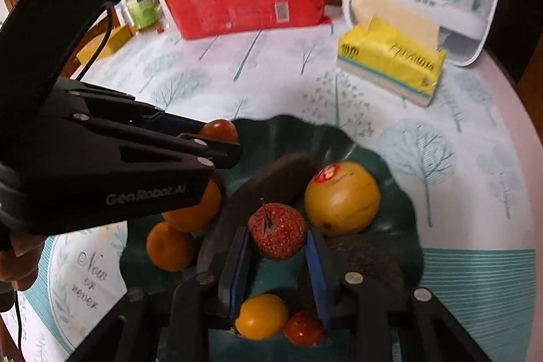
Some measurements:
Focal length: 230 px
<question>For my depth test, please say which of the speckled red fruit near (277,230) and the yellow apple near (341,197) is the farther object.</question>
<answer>the yellow apple</answer>
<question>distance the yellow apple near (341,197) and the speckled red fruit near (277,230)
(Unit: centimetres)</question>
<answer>5.3cm</answer>
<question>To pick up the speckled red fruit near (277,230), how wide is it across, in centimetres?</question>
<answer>2.7cm</answer>
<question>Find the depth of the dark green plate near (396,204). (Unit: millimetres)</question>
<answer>161mm</answer>
